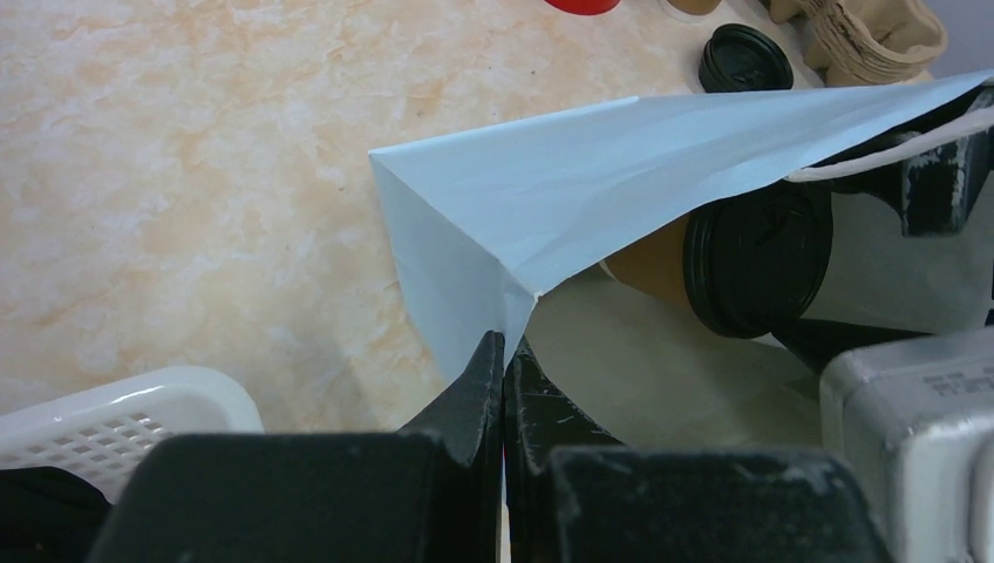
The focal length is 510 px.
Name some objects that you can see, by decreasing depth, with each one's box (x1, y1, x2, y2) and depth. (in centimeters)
1. black plastic cup lid: [699, 23, 794, 93]; 50.8 cm
2. white plastic basket: [0, 367, 263, 503]; 24.0 cm
3. black plastic cup lid: [683, 183, 833, 338]; 21.5 cm

